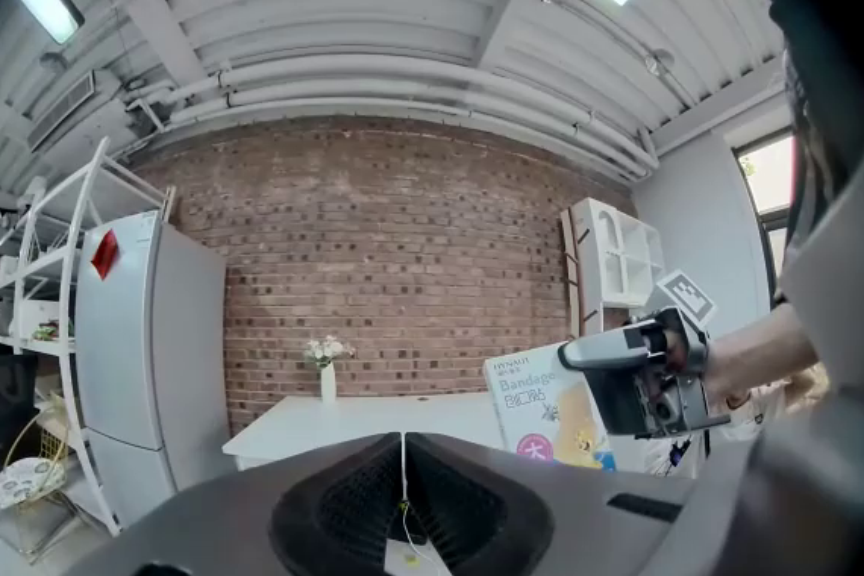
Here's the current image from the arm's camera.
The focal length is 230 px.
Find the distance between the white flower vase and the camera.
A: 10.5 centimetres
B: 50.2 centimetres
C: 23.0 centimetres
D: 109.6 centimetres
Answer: D
